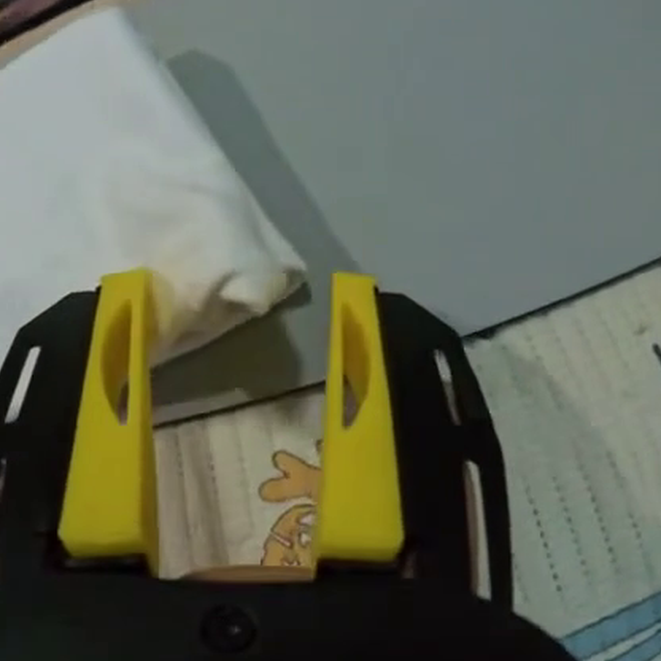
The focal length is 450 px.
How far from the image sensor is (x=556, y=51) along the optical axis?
38.0 cm

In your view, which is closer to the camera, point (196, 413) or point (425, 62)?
point (196, 413)

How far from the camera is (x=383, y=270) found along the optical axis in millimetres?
291

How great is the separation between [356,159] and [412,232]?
77mm

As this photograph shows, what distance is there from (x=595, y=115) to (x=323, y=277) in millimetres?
290

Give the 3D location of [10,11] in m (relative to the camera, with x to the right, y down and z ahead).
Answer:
(-0.558, -0.582, 0.547)

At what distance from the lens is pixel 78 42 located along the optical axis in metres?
0.276

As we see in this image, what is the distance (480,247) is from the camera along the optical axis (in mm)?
295

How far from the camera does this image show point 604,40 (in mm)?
390

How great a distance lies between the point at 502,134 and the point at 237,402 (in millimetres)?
287

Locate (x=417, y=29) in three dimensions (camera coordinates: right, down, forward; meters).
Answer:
(0.101, -0.297, 0.396)

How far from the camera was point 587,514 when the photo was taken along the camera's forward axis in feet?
0.765

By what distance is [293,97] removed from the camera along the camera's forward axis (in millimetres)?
363

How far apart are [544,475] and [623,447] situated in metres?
0.056

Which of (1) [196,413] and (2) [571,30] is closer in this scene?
(1) [196,413]

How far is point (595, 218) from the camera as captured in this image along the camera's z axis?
0.988ft

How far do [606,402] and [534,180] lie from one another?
0.539ft

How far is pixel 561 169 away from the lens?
320mm

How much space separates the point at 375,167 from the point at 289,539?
10.13 inches

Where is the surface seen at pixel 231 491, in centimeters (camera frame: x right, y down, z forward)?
(-5.4, 9.4, 24.9)

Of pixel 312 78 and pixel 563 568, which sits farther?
pixel 312 78
